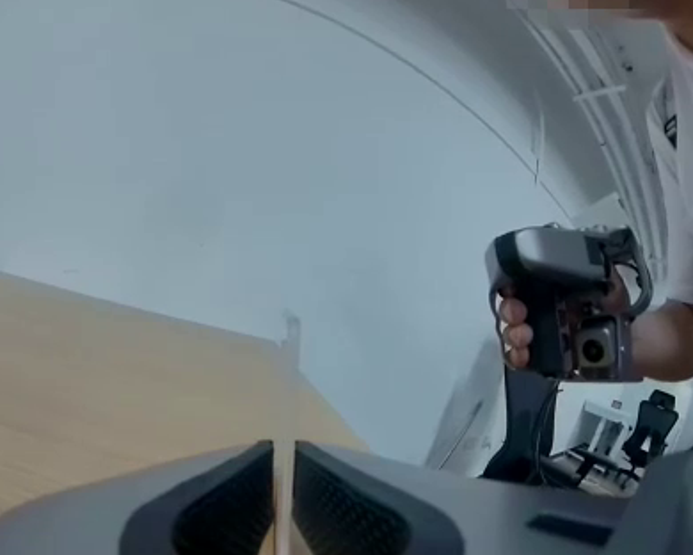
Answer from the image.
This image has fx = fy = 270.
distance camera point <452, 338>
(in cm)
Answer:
136.8 cm
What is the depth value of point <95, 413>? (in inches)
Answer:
7.2 in
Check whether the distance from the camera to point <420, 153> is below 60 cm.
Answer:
no
